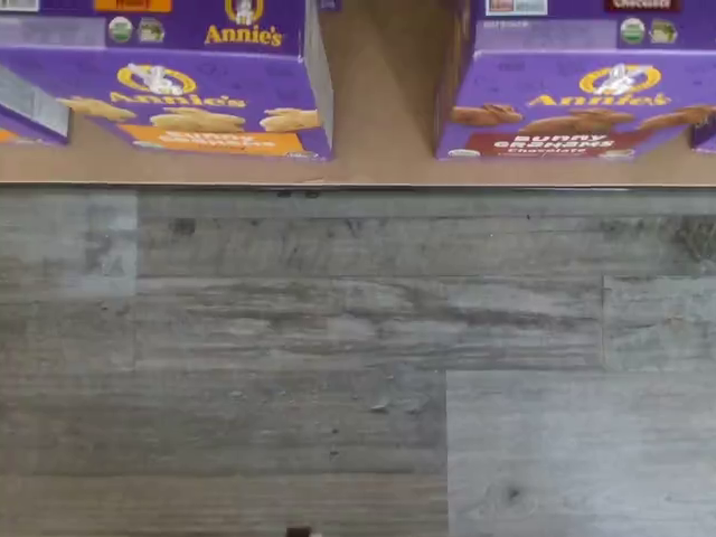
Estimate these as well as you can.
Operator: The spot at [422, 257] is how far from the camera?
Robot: 21.4 inches
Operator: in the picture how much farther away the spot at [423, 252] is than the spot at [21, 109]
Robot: 5.2 inches
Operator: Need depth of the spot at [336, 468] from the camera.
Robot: 21.1 inches
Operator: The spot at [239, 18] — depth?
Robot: 10.9 inches
